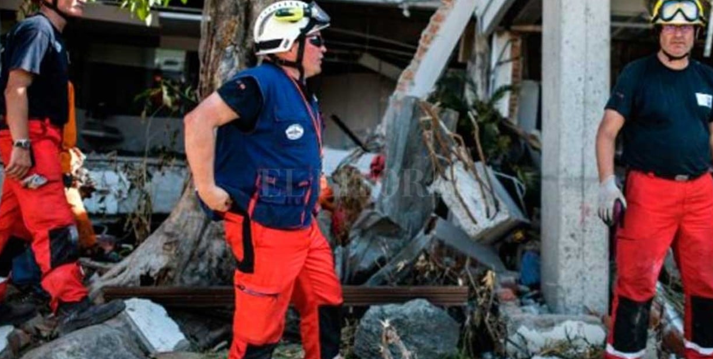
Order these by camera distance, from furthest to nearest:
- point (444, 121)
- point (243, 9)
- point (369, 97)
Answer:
point (369, 97)
point (444, 121)
point (243, 9)

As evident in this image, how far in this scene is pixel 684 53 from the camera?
4035 mm

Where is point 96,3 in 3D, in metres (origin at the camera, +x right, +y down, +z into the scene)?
(-2.91, -1.98, 9.16)

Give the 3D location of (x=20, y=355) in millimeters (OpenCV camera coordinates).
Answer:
(-1758, 923, 4283)

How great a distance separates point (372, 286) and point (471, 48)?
5.28 m

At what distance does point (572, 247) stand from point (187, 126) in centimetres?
270

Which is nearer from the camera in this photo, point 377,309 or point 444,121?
point 377,309

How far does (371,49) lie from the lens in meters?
11.1

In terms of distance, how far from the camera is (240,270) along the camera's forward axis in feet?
11.2

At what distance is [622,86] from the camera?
4.10m

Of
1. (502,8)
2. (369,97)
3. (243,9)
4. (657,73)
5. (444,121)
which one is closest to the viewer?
(657,73)

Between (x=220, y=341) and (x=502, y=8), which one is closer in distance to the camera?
(x=220, y=341)

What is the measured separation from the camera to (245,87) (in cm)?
328

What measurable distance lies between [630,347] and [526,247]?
1.81 m

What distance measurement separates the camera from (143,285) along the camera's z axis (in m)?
5.04

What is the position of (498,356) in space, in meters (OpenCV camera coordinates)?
(0.81, 1.02, 4.66)

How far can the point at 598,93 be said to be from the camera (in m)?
4.93

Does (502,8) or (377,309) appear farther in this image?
(502,8)

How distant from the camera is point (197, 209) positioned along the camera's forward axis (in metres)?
5.18

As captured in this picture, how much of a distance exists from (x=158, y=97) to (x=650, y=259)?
223 inches

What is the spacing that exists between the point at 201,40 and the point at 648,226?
10.1ft

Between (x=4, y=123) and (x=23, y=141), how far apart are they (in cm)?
47

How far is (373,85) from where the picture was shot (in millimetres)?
11557
